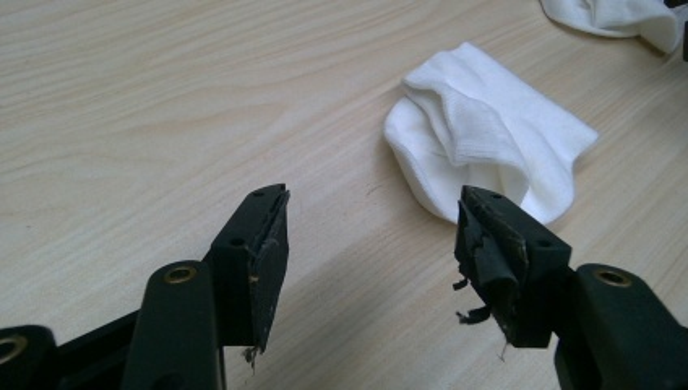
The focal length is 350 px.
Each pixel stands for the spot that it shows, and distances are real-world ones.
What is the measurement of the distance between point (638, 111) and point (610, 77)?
0.090 ft

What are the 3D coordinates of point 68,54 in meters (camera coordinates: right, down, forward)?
(-0.130, -0.067, 0.165)

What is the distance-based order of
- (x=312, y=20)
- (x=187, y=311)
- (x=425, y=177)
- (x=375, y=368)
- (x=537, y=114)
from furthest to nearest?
(x=312, y=20), (x=537, y=114), (x=425, y=177), (x=375, y=368), (x=187, y=311)

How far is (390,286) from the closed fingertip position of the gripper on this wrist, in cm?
3.3

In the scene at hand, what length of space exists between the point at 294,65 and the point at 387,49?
0.178 feet

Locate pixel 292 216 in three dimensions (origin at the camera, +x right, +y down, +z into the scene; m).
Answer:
(-0.020, 0.009, 0.139)

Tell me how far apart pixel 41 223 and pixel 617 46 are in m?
0.33

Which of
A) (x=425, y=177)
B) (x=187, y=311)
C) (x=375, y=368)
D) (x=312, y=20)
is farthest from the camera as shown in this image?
(x=312, y=20)

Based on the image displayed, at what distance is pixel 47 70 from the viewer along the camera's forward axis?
158 millimetres

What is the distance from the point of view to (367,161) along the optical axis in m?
0.16

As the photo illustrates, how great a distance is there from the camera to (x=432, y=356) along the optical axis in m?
0.12

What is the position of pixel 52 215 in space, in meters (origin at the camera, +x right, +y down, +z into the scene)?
(-0.106, 0.007, 0.127)

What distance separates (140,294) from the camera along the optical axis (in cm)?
11.8

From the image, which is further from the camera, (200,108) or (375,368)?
(200,108)

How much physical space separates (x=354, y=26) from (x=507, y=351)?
0.589 ft

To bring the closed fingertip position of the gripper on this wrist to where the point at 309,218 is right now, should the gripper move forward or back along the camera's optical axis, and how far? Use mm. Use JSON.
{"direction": "forward", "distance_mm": 27}

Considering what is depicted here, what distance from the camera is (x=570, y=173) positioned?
160mm

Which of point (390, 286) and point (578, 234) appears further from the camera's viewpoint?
point (578, 234)

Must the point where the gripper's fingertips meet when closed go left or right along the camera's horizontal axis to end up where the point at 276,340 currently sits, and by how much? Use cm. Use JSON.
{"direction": "left", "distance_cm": 3.2}

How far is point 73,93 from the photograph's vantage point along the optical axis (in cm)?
15.4

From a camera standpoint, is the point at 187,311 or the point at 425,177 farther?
the point at 425,177

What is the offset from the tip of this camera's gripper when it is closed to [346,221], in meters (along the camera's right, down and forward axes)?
(-0.009, 0.003, 0.028)

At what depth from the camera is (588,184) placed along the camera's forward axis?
0.17m

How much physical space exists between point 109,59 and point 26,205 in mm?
79

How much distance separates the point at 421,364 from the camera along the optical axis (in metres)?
0.12

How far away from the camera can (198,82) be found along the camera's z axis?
167 millimetres

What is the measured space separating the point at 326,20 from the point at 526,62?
0.396 ft
